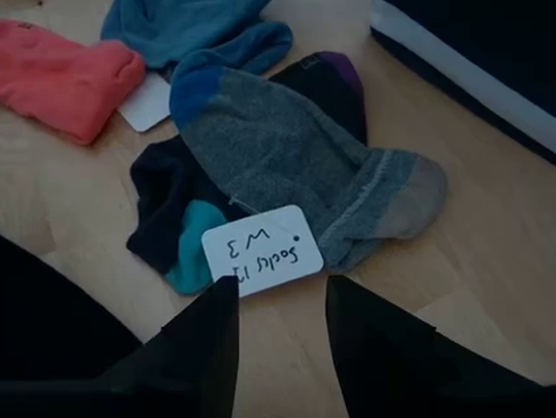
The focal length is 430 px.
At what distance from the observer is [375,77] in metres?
0.28

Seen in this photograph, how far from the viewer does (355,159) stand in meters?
0.23

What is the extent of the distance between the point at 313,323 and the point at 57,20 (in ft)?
0.89

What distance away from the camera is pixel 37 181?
0.763 feet

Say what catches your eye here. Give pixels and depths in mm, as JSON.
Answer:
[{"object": "white label", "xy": [262, 250], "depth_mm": 202}, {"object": "grey sock", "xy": [299, 163], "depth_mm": 223}]

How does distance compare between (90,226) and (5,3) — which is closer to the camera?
(90,226)

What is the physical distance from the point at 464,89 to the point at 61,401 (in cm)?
27.5

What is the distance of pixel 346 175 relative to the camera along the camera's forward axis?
0.734ft

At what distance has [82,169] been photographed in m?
0.24

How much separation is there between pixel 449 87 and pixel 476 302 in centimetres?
13.1

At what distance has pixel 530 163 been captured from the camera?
0.25 metres

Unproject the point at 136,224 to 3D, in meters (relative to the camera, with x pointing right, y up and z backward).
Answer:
(-0.075, -0.008, -0.222)

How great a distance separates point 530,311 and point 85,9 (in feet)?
1.09

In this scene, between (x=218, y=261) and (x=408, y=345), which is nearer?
(x=408, y=345)

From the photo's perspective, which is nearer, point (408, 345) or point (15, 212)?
point (408, 345)

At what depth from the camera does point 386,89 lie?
0.27m

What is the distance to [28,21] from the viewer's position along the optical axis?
0.29 meters

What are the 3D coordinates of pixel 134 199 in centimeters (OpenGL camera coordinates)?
(-7.9, 0.5, -23.0)
